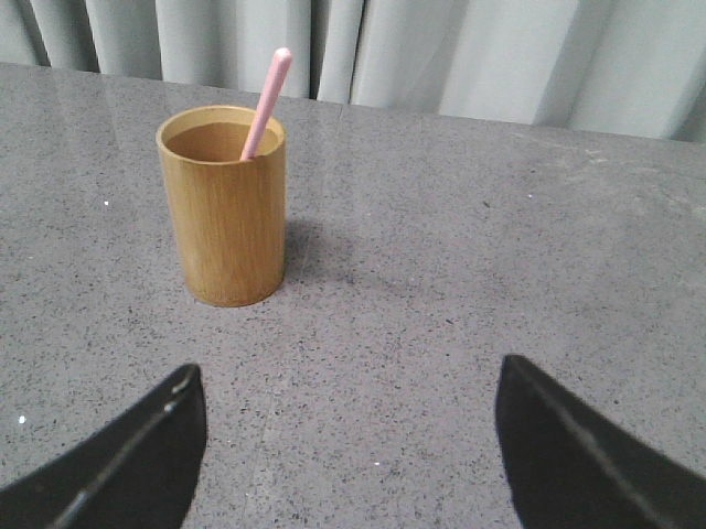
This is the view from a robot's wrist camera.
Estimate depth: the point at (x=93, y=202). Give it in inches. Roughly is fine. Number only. 20
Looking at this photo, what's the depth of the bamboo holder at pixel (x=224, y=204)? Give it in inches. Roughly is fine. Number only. 14
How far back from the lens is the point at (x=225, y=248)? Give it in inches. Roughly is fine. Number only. 15
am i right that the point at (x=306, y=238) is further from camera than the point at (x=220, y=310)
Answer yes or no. Yes
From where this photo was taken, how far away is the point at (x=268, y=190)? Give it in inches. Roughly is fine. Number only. 14
